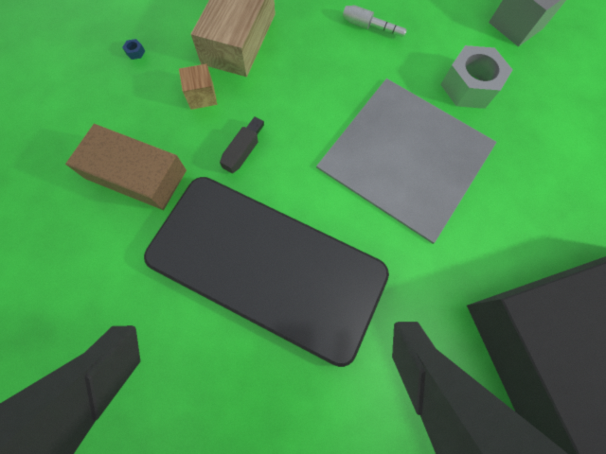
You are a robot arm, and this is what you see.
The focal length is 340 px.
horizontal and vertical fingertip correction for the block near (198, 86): Left 5.8 centimeters; up 11.0 centimeters.
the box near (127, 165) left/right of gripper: Left.
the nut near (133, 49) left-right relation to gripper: Left.
